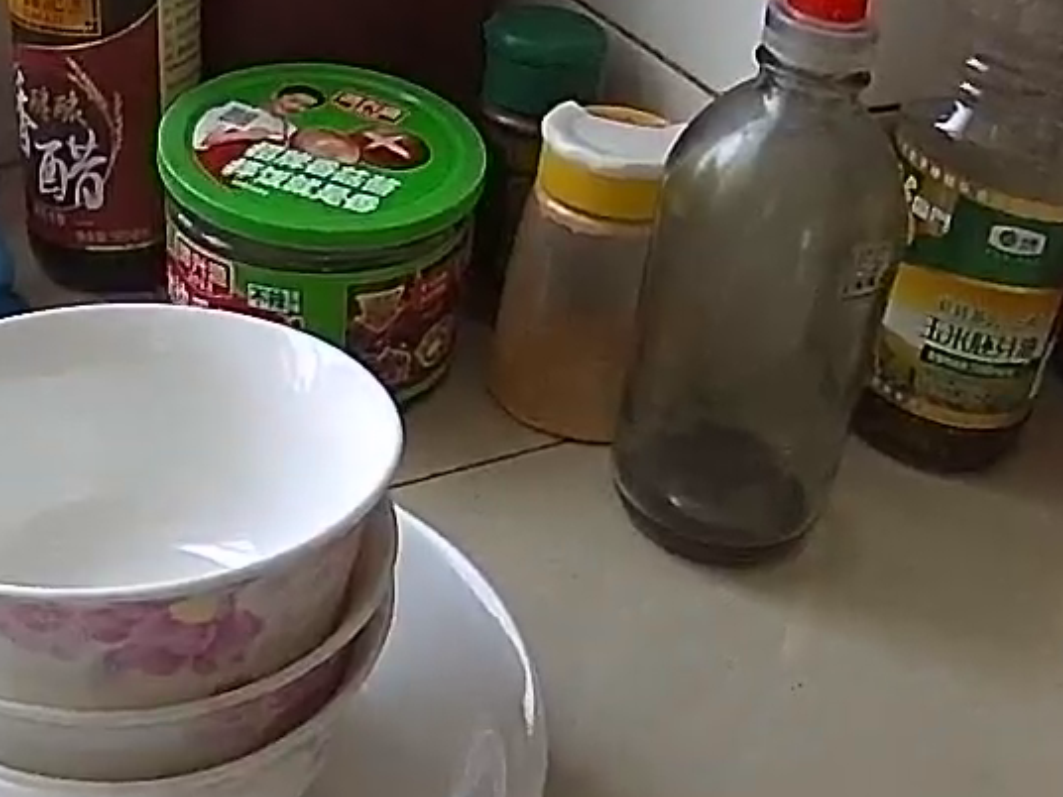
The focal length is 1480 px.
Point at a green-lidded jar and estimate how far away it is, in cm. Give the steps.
Position in the image: (322, 227)
Edges: (165, 201), (469, 248)
Size in the image = √((469 - 165)² + (248 - 201)²) = 308 px
Physical size ≈ 9.5 cm
Distance = focal length · physical size / size in the image = 1480 · 9.5 / 308 = 45.6 cm
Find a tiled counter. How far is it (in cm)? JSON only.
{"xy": [877, 762], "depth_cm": 37.3}
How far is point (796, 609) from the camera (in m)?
0.418
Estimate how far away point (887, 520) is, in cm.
44.9
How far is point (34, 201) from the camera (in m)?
0.517
